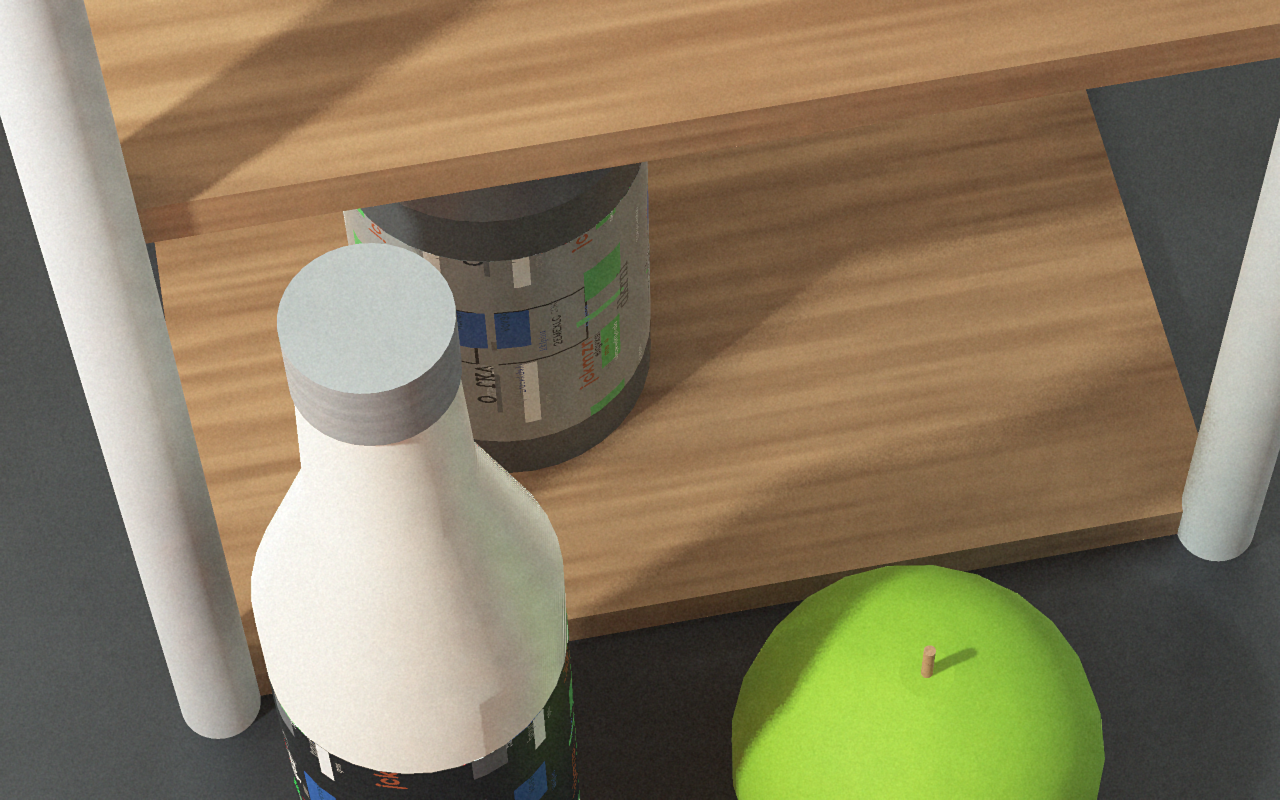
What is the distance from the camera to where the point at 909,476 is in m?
0.785

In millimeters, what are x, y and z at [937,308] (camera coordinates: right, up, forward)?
(73, 23, 810)

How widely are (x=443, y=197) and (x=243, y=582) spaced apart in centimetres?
12.7

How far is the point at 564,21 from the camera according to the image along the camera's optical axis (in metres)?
0.619

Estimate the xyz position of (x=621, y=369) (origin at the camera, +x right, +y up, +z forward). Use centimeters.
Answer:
(-0.4, 0.7, 77.4)

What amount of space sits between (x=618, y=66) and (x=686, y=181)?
8.57 inches

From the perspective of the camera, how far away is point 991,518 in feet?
2.555

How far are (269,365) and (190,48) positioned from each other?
0.195m

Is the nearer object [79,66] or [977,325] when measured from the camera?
[79,66]

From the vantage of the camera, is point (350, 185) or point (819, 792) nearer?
point (350, 185)

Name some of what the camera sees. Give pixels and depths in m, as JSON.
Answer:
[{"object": "bottle", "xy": [406, 560], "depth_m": 0.588}]

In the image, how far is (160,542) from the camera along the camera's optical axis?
68.3cm

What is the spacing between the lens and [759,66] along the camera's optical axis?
2.012ft

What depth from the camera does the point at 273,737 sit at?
0.764 meters

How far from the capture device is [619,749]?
0.761 metres

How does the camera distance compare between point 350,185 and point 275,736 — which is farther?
point 275,736

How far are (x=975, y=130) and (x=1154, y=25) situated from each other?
0.725 feet

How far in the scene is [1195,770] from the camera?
75.6 centimetres
